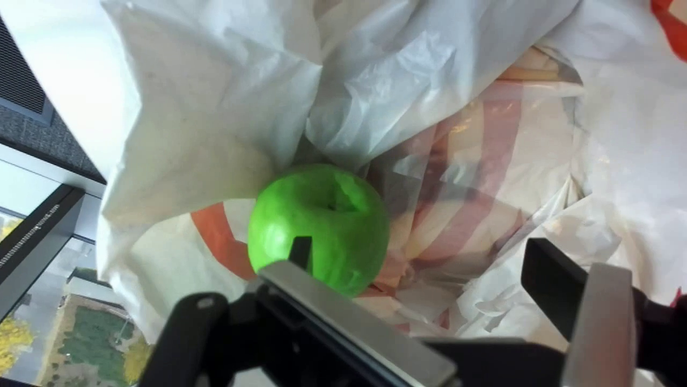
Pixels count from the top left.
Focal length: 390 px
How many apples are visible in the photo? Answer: One apple.
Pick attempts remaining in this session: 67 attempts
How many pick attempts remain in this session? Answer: There are 67 pick attempts remaining in this session.
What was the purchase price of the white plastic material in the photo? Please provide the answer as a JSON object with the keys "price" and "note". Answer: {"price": null, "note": "The purchase price cannot be determined from the photo."}
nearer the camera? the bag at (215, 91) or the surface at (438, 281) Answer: The bag at (215, 91)
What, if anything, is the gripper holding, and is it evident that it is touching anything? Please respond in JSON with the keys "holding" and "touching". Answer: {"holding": null, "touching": "cannot be determined; one finger overlaps the green apple in the view, but contact is not clear"}
